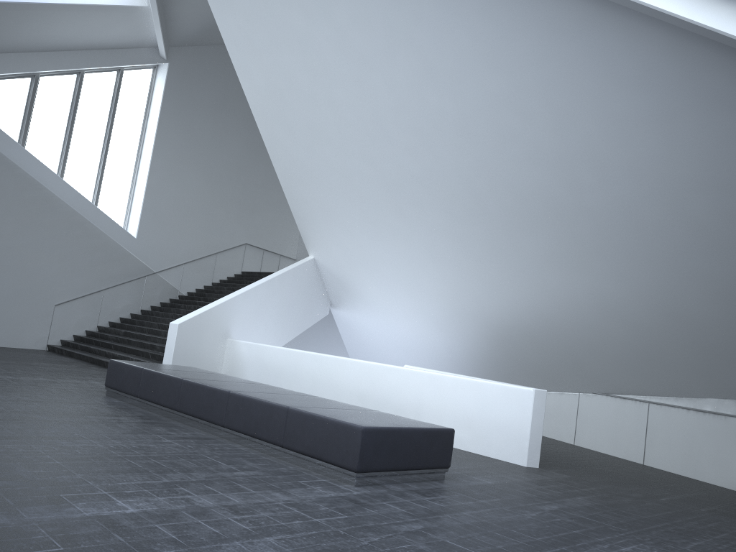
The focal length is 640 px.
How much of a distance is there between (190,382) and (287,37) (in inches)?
277

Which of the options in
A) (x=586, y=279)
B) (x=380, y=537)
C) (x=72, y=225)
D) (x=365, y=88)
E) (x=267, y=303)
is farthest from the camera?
(x=72, y=225)

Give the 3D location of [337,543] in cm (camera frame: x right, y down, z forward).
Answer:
(-20, 179, 426)

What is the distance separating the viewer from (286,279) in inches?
674

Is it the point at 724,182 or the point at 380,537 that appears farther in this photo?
the point at 724,182

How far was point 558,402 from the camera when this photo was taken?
44.4ft

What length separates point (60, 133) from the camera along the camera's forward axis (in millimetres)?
18301

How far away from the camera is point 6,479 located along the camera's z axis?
4.66 metres

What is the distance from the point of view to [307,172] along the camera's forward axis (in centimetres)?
1522

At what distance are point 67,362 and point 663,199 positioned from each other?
1302cm

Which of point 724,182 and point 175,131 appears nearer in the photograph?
point 724,182

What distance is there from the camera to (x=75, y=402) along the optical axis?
8891 millimetres

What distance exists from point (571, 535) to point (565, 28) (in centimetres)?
573

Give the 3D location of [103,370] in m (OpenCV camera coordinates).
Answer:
(-5.88, 2.10, 14.19)

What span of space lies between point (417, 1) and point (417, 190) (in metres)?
3.93

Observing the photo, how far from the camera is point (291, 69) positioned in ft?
41.7

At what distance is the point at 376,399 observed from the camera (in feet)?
36.5

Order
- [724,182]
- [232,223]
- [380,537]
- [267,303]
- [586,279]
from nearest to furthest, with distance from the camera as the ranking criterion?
[380,537] → [724,182] → [586,279] → [267,303] → [232,223]

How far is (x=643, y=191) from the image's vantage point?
335 inches

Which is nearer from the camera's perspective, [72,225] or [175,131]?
[72,225]

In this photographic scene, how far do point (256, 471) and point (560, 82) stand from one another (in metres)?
6.07

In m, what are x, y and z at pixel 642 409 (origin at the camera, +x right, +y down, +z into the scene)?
(4.94, 2.40, 11.49)

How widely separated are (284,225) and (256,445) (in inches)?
792
